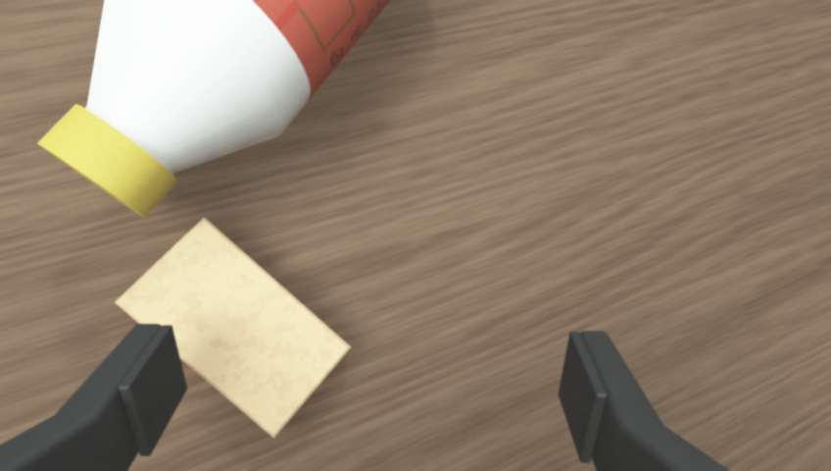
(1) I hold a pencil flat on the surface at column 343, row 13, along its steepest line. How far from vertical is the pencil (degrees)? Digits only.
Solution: 31
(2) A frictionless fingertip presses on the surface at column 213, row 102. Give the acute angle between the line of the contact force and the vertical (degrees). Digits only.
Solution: 48
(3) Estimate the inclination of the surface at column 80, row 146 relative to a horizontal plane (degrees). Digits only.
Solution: 6
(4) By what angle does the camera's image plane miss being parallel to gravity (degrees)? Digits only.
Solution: 73
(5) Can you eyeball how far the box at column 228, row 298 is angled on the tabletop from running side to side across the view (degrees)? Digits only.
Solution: 41
